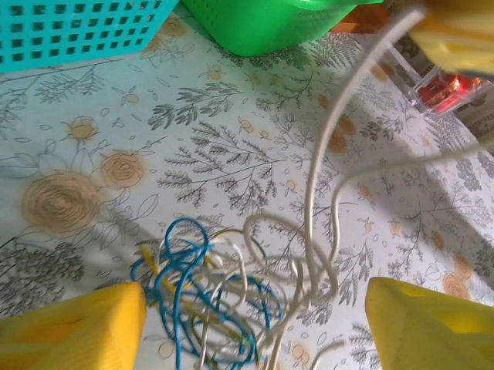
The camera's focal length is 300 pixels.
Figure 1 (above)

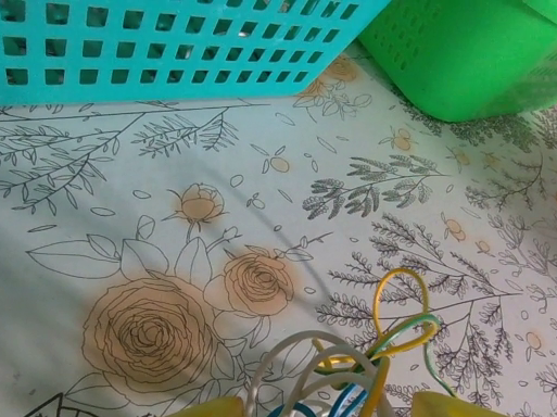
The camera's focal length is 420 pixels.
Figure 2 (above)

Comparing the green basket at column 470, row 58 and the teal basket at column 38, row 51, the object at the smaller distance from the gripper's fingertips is the teal basket.
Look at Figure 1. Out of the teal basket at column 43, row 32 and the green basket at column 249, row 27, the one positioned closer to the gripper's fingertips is the teal basket.
